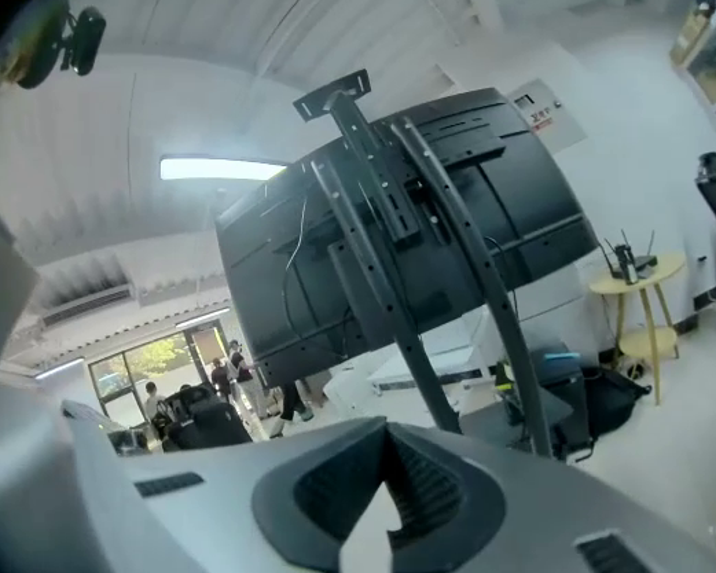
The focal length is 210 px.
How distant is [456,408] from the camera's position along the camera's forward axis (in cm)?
147.4

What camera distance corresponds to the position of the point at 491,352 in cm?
157.6

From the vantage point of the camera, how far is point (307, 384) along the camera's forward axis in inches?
128.50

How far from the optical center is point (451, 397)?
65.43 inches

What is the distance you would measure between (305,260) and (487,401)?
172.5cm

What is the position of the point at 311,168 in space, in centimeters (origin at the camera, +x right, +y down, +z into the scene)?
(-16.1, -39.5, 65.9)

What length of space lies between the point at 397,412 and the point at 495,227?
210.2cm

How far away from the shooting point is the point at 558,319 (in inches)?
34.05

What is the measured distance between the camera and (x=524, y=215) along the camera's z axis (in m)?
0.461

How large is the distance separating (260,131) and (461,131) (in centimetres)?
184.7

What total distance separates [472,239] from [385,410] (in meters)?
2.303

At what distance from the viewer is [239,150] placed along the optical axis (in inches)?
64.71

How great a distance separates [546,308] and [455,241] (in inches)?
37.93

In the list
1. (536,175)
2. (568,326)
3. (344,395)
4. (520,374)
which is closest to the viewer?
(520,374)

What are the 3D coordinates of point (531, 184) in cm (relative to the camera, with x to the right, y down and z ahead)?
(49.0, -31.4, 46.0)

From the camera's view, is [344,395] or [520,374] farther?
[344,395]

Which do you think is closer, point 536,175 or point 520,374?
point 520,374

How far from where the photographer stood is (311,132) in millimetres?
1785

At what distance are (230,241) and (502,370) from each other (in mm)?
1450

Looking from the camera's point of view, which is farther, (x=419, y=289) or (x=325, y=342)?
(x=325, y=342)

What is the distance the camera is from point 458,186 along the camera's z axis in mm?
518

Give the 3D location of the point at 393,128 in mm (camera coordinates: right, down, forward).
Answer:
(77, -391, 448)

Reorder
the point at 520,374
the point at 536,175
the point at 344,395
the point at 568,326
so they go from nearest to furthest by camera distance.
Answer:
the point at 520,374 < the point at 536,175 < the point at 568,326 < the point at 344,395
